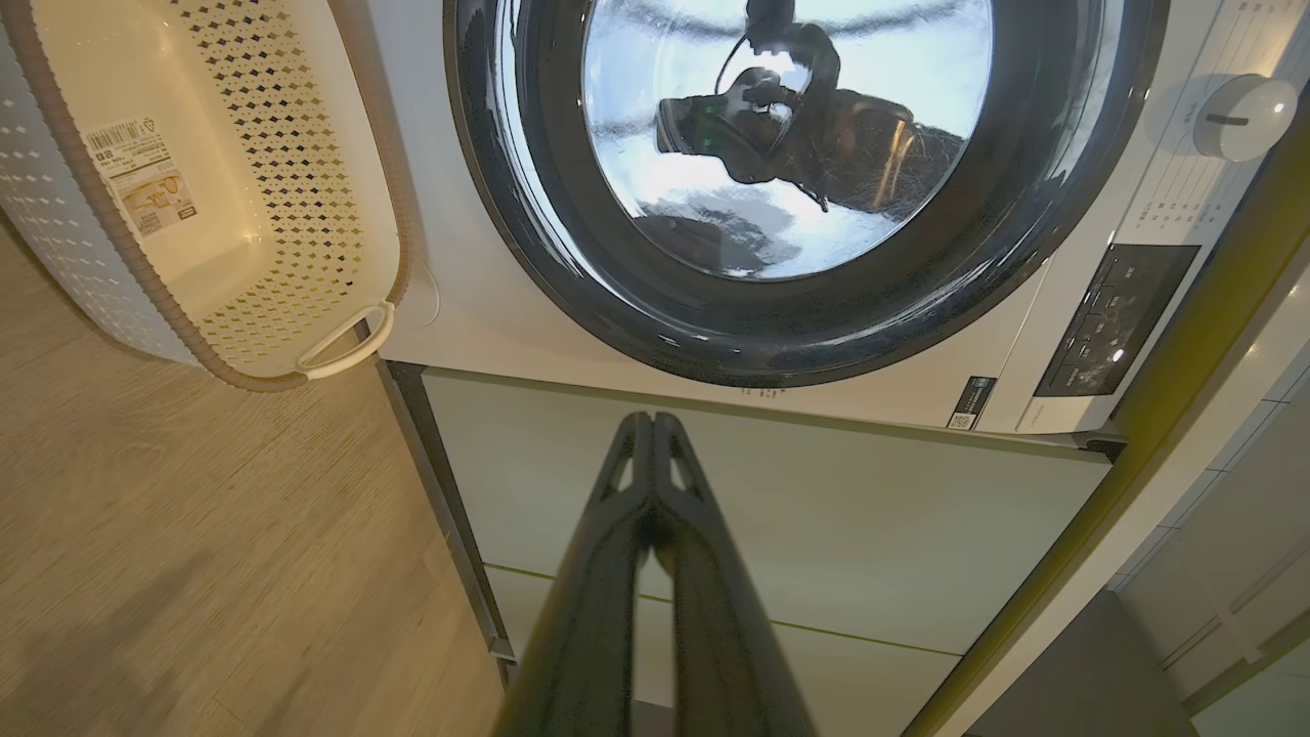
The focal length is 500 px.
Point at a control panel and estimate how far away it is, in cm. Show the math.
Location: (1116, 317)
Edges: (1078, 395), (1154, 246)
Apparent size = sqrt((1154 - 1078)^2 + (395 - 246)^2) = 167 px
Physical size ≈ 14.4 cm
Depth = focal length * physical size / apparent size = 500 * 14.4 / 167 = 43.1 cm
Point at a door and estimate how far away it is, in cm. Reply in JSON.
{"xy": [573, 257], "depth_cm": 45.1}
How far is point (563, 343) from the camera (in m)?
0.553
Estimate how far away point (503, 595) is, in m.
0.914
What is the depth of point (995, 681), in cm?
71.7
